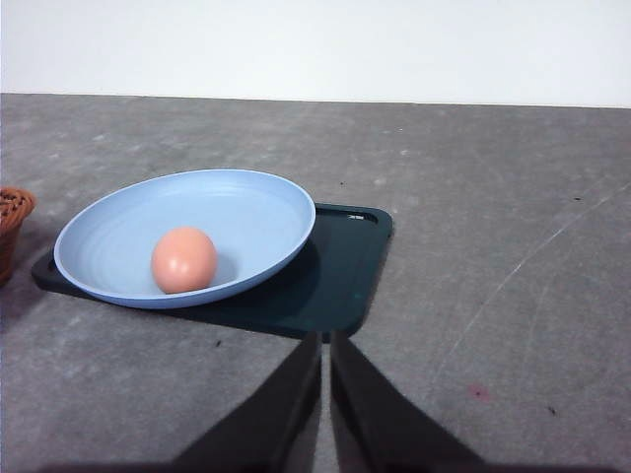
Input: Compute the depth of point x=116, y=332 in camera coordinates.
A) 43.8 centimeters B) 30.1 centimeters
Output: B) 30.1 centimeters
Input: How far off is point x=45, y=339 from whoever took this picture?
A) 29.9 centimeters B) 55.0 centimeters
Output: A) 29.9 centimeters
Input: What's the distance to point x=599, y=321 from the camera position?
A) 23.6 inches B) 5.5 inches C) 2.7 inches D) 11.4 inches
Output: D) 11.4 inches
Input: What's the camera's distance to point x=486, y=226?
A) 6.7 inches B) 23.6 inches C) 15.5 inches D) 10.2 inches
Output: C) 15.5 inches
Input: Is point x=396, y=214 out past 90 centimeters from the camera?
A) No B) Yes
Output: A) No
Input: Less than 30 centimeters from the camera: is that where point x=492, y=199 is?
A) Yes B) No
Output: B) No
